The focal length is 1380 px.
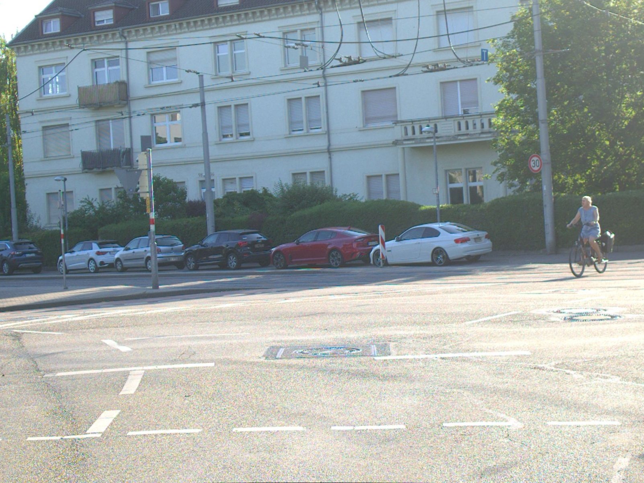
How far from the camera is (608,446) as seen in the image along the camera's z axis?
8562 millimetres

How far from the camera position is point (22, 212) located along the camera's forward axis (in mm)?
76219

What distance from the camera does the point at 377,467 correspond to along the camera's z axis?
8.15 m

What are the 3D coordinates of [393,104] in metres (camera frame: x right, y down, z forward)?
(3.66, -6.96, 70.45)

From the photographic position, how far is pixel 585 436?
29.5 ft

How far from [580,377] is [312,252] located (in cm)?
3845

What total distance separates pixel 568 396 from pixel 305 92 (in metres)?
62.8

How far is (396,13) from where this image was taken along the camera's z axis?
2752 inches

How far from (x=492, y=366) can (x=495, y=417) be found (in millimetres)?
2883

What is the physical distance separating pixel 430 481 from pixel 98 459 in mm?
2190

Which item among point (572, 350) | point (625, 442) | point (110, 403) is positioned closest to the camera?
point (625, 442)

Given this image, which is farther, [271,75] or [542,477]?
[271,75]

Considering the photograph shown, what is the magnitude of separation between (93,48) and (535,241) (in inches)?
1589

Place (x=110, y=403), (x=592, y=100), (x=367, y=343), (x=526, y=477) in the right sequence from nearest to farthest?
(x=526, y=477) < (x=110, y=403) < (x=367, y=343) < (x=592, y=100)

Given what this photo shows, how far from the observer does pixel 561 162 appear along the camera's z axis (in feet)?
147

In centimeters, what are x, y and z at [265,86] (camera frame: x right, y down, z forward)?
(-303, -827, 7387)

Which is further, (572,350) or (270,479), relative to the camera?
(572,350)

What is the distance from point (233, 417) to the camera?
33.0 feet

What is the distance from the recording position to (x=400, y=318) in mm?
17913

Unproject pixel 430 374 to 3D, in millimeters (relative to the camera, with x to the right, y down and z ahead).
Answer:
(964, 1172, 12211)

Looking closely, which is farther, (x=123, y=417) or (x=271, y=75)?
(x=271, y=75)

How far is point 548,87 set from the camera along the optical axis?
4911cm

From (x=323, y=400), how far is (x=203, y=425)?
148cm
